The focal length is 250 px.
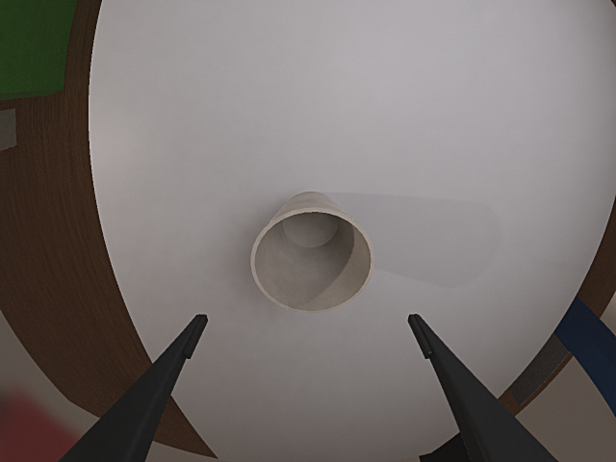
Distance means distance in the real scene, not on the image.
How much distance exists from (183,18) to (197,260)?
27.4cm

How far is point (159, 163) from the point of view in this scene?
230 mm

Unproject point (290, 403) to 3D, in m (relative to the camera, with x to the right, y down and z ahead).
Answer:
(-0.036, 0.348, 0.422)

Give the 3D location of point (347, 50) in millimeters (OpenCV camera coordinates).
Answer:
(37, -168, 190)

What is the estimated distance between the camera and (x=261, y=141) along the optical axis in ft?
0.741

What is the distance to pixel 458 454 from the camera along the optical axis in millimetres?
1184

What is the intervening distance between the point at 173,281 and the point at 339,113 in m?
0.282

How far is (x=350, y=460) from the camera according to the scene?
2.177 ft

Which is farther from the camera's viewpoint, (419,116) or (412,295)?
(412,295)

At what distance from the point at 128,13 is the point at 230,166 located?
0.234m

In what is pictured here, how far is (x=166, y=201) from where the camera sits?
248 millimetres

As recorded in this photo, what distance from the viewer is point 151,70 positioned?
0.616 feet

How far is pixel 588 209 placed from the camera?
25.4 cm

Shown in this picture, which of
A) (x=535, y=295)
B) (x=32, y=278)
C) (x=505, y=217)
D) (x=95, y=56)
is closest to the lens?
(x=95, y=56)

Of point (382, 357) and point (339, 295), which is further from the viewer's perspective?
point (382, 357)

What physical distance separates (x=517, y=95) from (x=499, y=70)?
0.133 ft

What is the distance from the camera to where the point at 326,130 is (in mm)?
223
